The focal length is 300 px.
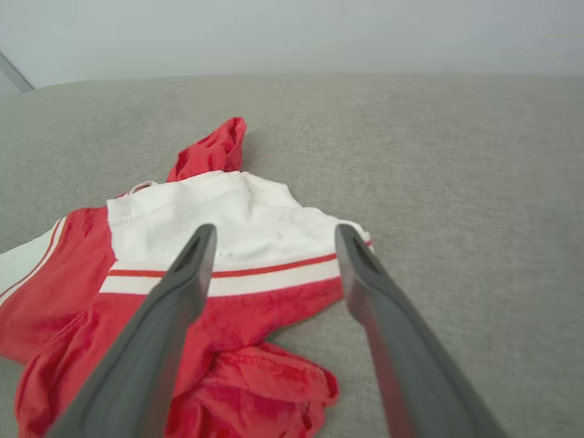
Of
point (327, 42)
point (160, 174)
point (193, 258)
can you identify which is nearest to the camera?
point (193, 258)

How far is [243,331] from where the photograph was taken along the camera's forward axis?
15.7 centimetres

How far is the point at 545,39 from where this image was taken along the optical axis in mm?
397

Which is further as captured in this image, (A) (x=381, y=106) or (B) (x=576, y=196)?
(A) (x=381, y=106)

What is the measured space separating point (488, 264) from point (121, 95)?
46.4 cm

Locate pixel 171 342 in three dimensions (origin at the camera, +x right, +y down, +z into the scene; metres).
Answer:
(-0.028, 0.029, 0.067)

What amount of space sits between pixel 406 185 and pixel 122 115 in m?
0.341

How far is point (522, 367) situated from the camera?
0.506ft

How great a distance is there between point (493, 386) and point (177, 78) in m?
0.463

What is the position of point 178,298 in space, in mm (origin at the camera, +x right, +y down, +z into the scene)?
(-29, 21, 75)

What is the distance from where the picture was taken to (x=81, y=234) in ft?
0.732

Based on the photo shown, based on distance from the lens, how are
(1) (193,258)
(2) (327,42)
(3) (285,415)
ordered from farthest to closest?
(2) (327,42)
(3) (285,415)
(1) (193,258)

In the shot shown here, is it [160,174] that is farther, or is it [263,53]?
[263,53]

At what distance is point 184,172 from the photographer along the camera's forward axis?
224 mm

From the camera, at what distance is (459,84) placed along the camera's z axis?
0.301m

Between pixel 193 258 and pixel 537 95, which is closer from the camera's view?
pixel 193 258

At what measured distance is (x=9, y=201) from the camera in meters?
0.289

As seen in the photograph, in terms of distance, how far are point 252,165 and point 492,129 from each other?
204 millimetres

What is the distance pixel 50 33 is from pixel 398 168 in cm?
80.6

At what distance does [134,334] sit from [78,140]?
37.0 centimetres

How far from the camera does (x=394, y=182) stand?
0.229m

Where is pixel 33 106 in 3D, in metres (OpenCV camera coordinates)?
(-0.418, -0.183, 0.436)

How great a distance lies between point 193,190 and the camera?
0.207 metres
